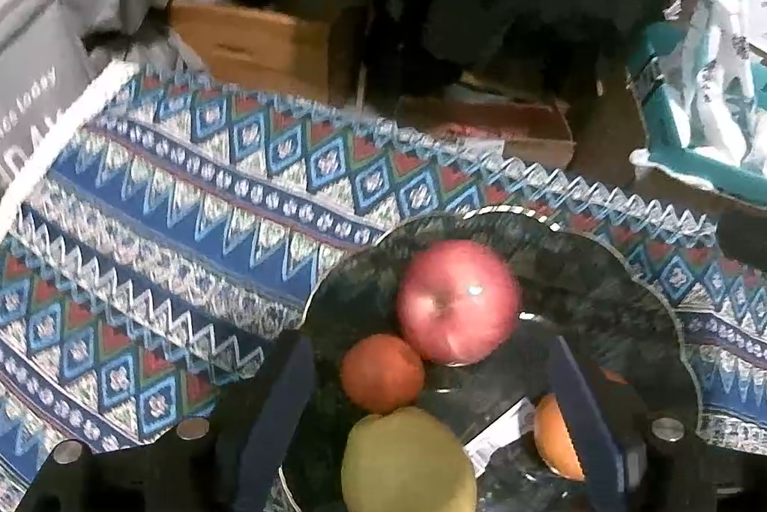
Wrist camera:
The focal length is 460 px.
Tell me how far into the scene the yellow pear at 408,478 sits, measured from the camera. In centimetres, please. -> I'd estimate 18.9 centimetres.
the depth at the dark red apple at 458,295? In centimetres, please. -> Maybe 23.7 centimetres.
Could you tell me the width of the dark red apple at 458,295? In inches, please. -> 2.6 inches
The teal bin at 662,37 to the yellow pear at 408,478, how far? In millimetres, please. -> roughly 621 millimetres
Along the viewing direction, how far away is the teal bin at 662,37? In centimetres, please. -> I'd estimate 55.2 centimetres.
